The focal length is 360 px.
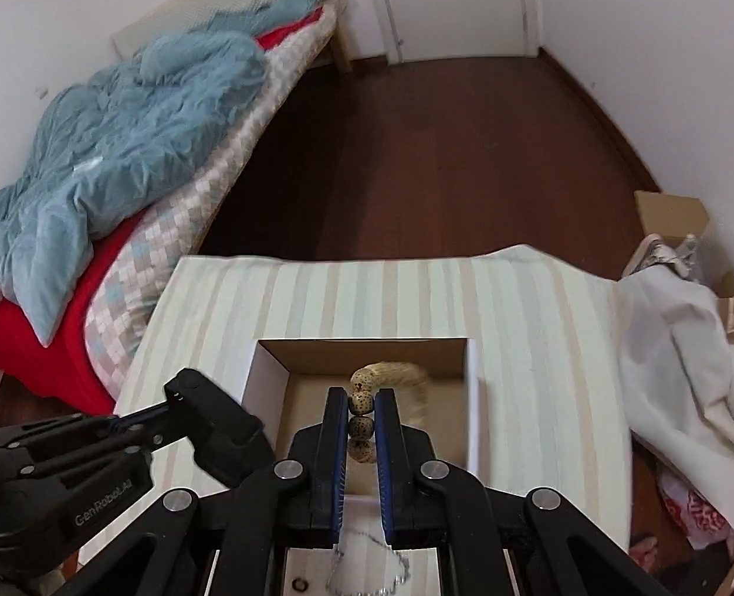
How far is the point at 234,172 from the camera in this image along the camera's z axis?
28.57 inches

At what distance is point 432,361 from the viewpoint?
0.960ft

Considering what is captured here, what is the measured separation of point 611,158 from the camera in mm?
1083

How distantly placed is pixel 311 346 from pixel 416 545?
0.24 m

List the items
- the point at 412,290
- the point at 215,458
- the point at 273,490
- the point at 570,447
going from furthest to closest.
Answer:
1. the point at 412,290
2. the point at 570,447
3. the point at 215,458
4. the point at 273,490

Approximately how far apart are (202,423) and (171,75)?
1328 millimetres

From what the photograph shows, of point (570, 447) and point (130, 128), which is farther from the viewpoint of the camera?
point (130, 128)

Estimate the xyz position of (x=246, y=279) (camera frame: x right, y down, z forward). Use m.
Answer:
(-0.155, -0.025, 0.448)

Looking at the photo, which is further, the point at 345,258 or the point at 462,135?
the point at 462,135

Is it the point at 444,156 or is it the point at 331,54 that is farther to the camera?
the point at 331,54

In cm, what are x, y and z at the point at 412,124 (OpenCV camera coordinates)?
(19.5, -74.4, 141.7)

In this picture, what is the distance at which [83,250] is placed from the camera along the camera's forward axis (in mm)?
442

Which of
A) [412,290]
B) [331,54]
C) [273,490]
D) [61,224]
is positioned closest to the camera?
[273,490]

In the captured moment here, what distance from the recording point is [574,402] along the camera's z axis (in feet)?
0.90

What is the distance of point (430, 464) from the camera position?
0.08 meters

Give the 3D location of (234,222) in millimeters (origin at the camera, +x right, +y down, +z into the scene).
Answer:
(-490, -281, 1266)

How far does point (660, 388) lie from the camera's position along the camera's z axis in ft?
1.64

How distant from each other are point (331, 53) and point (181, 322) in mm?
2105

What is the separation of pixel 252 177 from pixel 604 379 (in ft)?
4.84

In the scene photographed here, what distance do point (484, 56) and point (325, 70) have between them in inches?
39.95

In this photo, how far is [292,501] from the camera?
0.07m

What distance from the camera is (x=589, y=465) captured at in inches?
9.38

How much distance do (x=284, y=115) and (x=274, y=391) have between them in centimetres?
183.0
